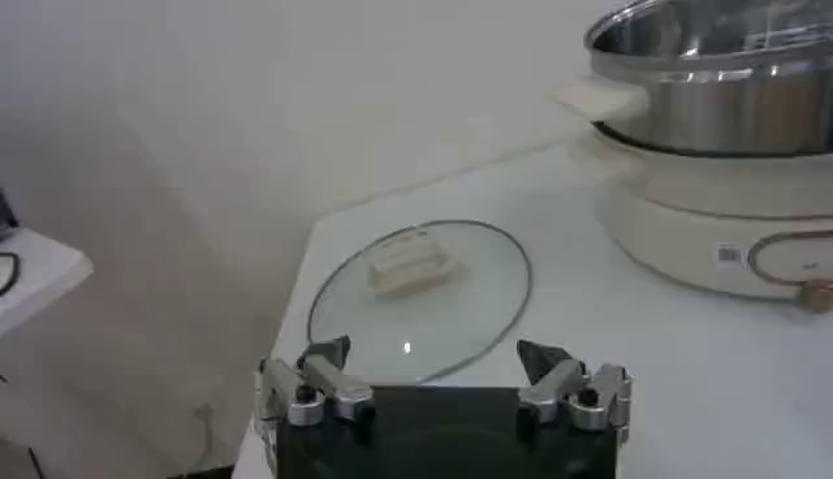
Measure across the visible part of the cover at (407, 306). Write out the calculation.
Physical span ≈ 28.1 cm
Edge pixels: (308, 342), (529, 264)
Apparent span = √((529 - 308)² + (342 - 264)²) = 234 px
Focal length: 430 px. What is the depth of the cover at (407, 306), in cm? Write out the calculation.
Distance = focal length × physical span / apparent span = 430 × 28.1 / 234 = 51.6 cm
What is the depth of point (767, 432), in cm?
29.5
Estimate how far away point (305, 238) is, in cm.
84.3
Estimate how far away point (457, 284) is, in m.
0.52
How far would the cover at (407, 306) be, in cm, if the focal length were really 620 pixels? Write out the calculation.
Distance = focal length × physical span / apparent span = 620 × 28.1 / 234 = 74.5 cm
